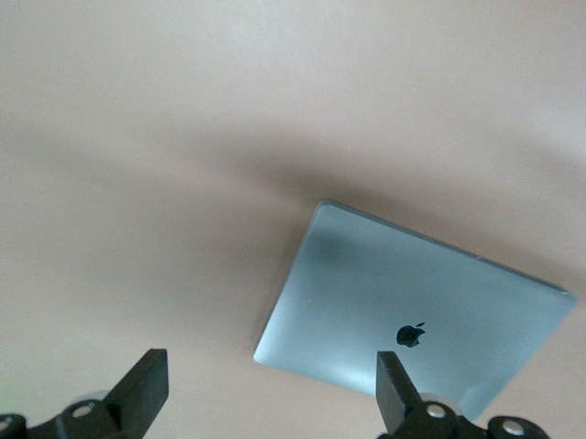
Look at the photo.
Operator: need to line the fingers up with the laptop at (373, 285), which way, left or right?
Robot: right
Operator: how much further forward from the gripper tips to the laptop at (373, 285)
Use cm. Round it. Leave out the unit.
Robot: 22
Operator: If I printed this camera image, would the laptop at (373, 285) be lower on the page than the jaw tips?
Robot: no
